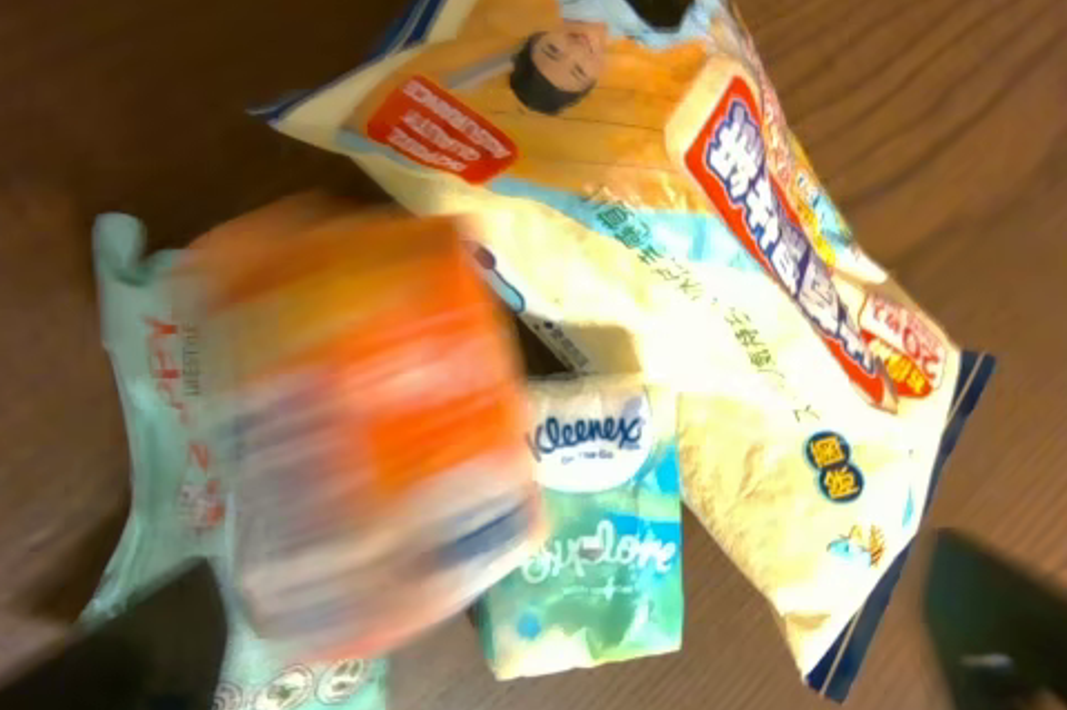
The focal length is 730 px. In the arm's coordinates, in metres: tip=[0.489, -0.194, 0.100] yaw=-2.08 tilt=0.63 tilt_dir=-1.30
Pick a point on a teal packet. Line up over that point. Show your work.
Teal packet: at (292, 702)
Spot straight below the gripper: (502, 570)
Error right in the picture ~ -0.024 m
Error up in the picture ~ -0.044 m
Picture right, in the arm's axes = (cos(yaw), sin(yaw)) = (cos(-2.08), sin(-2.08)) = (-0.487, -0.873)
Picture up, in the arm's axes = (-sin(yaw), cos(yaw)) = (0.873, -0.487)
Move = error right * picture right + error up * picture up = -0.024 * (-0.487, -0.873) + (-0.044) * (0.873, -0.487) = (-0.027, 0.042) m
Goal = tip + move = (0.489, -0.194) + (-0.027, 0.042) = (0.462, -0.152) m
Length of the move = sqrt((-0.027)**2 + 0.042**2) = 0.050 m
Lined up before moving (within 0.02 m)? 0.050 >= 0.02, so no
